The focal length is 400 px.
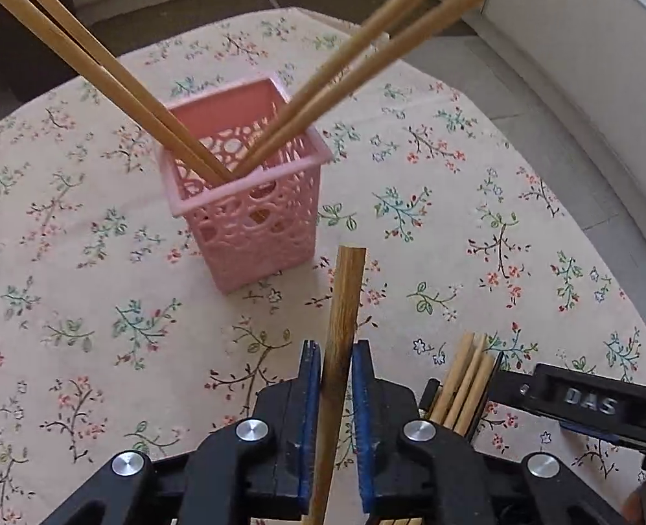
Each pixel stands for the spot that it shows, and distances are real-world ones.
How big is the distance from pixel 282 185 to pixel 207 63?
0.800 ft

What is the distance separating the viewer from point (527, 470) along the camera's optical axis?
6.0cm

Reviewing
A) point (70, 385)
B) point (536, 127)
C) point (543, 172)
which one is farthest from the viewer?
point (536, 127)

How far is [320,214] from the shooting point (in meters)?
0.29

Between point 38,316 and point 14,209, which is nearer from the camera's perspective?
point 38,316

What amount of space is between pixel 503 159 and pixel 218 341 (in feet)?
0.93

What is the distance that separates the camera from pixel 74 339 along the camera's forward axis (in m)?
0.23

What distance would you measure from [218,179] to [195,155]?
2.2 cm

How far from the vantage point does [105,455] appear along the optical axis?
7.82 inches

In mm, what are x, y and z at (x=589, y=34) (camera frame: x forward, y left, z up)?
(564, -525, 452)

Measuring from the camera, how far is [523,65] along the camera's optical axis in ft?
2.64

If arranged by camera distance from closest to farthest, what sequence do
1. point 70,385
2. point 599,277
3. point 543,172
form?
point 70,385 → point 599,277 → point 543,172

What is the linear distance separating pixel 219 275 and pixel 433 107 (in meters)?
0.26

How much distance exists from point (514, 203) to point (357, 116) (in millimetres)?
157

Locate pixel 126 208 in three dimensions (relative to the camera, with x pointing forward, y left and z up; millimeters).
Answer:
(279, 151, 41)

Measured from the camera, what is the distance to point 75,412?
208 mm

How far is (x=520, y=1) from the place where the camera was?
69.1 centimetres

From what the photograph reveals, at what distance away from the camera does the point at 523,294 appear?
0.27m

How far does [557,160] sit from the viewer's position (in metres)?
0.71

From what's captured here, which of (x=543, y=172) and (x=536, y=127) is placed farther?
(x=536, y=127)

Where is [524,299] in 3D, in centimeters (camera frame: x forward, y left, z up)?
(26.8, -14.8, -2.8)

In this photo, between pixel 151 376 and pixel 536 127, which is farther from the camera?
pixel 536 127

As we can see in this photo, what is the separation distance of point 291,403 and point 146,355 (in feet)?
0.59
